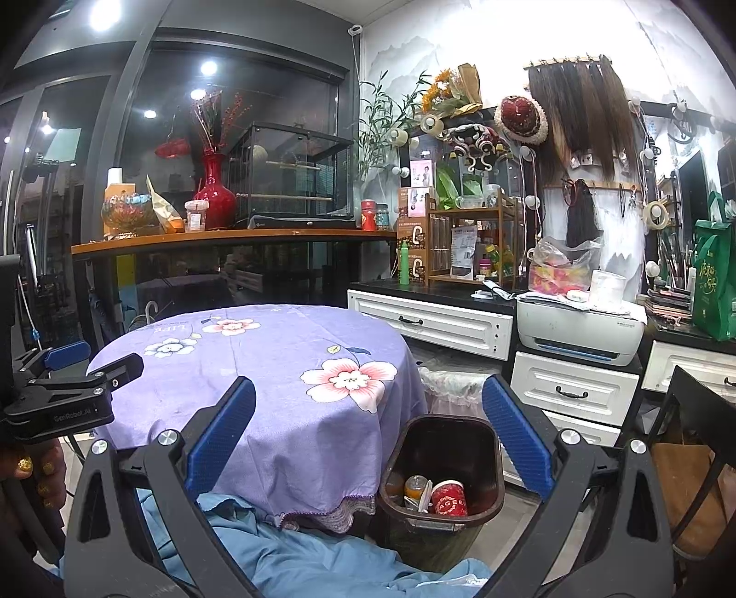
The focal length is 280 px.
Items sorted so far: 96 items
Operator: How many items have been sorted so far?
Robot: 96 items
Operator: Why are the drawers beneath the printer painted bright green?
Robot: They are white, not green.
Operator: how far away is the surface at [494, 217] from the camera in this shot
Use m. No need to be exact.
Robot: 1.04 metres
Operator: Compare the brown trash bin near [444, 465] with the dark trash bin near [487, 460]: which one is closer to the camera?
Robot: the dark trash bin
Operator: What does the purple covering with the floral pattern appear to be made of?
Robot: Fabric
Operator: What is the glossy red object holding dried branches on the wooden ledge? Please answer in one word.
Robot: Vase
